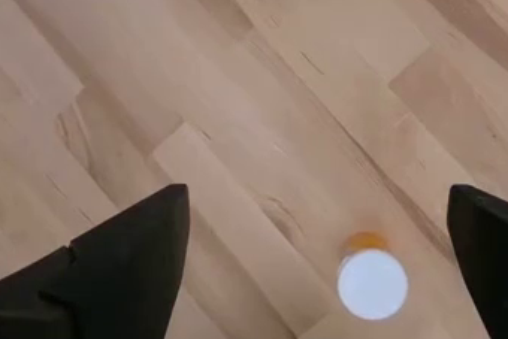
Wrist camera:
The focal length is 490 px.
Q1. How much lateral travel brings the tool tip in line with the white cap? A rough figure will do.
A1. right 0.05 meters

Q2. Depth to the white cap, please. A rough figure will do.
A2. 0.31 meters

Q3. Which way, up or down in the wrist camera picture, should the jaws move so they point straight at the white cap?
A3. down

